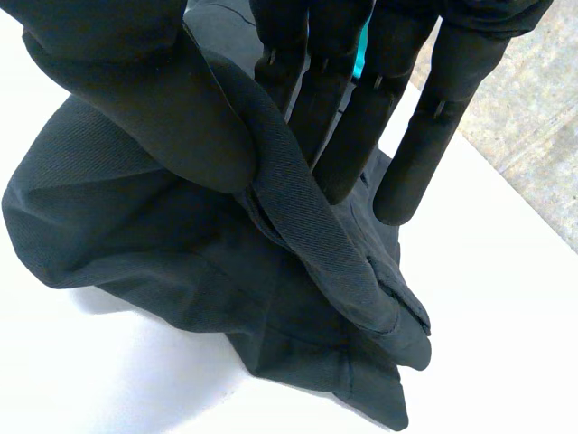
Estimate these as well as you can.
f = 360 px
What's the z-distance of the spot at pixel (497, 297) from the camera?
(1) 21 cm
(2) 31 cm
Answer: 2
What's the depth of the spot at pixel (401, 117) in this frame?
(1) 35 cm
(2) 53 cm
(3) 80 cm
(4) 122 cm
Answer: 2
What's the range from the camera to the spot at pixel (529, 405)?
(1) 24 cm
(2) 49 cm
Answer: 1
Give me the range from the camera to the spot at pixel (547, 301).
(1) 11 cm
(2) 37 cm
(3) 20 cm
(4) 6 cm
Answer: 2
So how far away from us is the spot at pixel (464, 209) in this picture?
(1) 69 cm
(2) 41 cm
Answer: 2
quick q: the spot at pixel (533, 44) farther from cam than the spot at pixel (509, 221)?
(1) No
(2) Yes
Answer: 2
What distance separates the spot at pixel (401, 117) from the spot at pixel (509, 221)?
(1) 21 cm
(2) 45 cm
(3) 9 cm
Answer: 1
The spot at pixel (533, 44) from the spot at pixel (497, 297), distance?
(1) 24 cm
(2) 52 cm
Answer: 2
